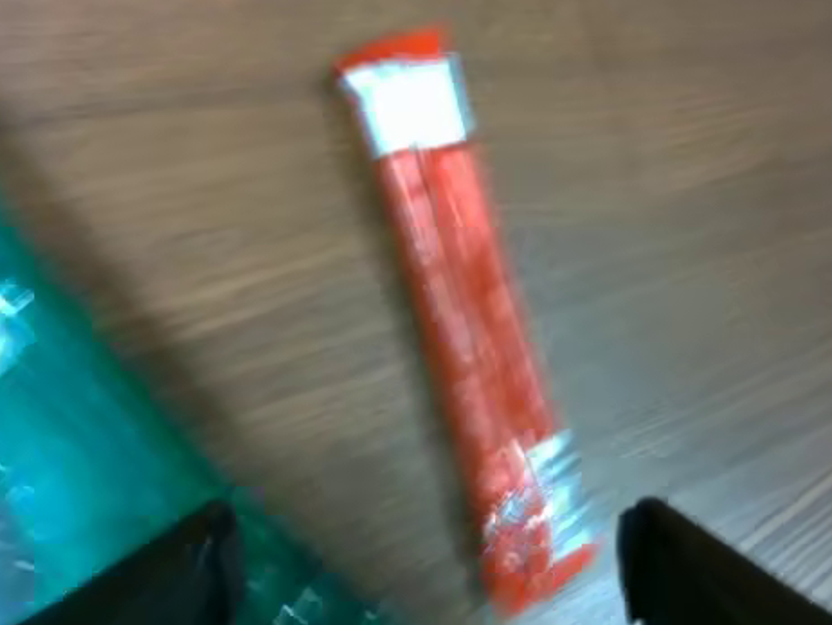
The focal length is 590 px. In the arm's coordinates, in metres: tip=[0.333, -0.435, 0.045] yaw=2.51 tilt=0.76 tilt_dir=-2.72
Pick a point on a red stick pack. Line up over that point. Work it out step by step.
Red stick pack: pixel (465, 321)
Spot straight below the gripper: (344, 495)
Error right in the picture: about 0.027 m
Error up in the picture: about 0.043 m
Picture right, in the arm's axes = (cos(yaw), sin(yaw)) = (cos(2.51), sin(2.51)) = (-0.807, 0.590)
Picture up, in the arm's axes = (-sin(yaw), cos(yaw)) = (-0.590, -0.807)
Move = error right * picture right + error up * picture up = 0.027 * (-0.807, 0.590) + 0.043 * (-0.590, -0.807) = (-0.047, -0.019) m
New position = tip + move = (0.333, -0.435) + (-0.047, -0.019) = (0.286, -0.454) m
Distance to move = sqrt((-0.047)^2 + (-0.019)^2) = 0.051 m
Lined up before moving (within 0.02 m)? 0.051 >= 0.02, so no
